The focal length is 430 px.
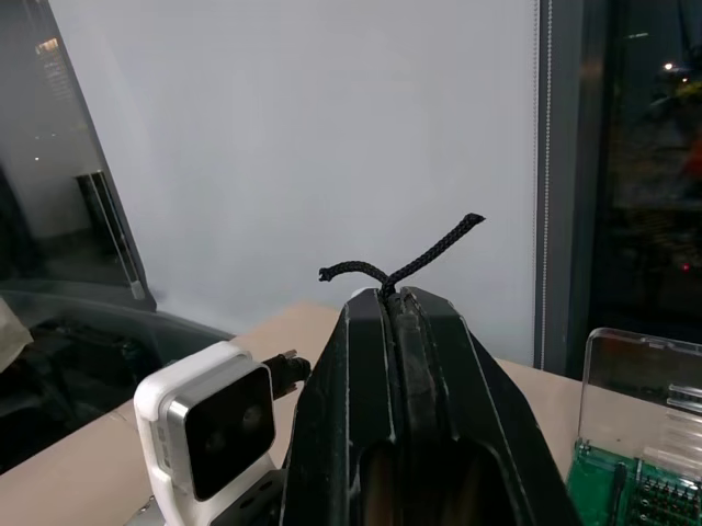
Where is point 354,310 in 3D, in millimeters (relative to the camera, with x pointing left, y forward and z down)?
(-2, 81, 9)

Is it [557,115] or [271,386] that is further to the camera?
[557,115]

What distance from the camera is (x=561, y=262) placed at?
1.999 feet

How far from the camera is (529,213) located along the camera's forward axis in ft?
2.101

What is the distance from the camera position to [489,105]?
606mm

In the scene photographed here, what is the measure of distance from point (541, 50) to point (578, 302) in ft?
1.195

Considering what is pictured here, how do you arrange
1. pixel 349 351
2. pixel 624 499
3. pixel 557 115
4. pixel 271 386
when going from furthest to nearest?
1. pixel 557 115
2. pixel 624 499
3. pixel 271 386
4. pixel 349 351

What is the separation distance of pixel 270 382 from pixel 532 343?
0.623m

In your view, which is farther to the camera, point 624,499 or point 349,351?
point 624,499

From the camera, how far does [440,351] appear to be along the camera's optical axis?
6.8 centimetres

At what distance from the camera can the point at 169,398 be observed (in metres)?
0.154

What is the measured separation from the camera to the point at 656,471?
37.2cm

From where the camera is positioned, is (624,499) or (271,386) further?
(624,499)

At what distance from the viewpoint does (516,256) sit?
680 millimetres

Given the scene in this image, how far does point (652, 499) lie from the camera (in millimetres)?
353

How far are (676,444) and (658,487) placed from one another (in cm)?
3.9

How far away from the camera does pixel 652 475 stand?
0.370 metres

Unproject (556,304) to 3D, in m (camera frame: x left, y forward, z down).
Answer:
(-0.304, 0.621, 0.060)

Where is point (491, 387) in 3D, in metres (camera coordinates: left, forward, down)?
(-0.022, 0.064, 0.019)

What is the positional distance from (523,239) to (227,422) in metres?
0.597

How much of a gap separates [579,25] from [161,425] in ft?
2.043

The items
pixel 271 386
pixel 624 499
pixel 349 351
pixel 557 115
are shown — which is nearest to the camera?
pixel 349 351

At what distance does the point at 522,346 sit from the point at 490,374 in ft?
2.394
